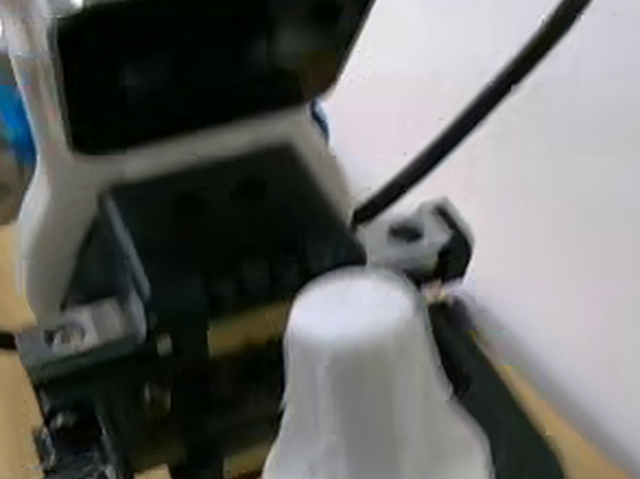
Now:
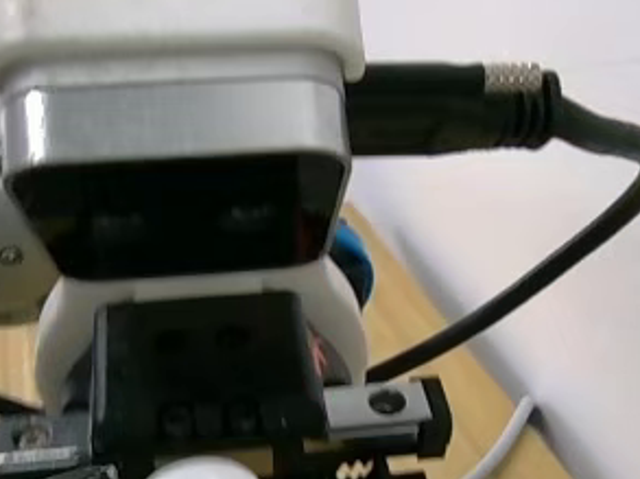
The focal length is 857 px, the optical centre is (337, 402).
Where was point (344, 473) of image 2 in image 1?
moved
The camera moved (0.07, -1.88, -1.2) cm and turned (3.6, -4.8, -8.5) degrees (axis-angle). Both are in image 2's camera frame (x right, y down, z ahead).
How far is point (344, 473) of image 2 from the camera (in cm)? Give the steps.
Same point in image 1: it moved, so can't triangulate
Depth: about 15.0 cm
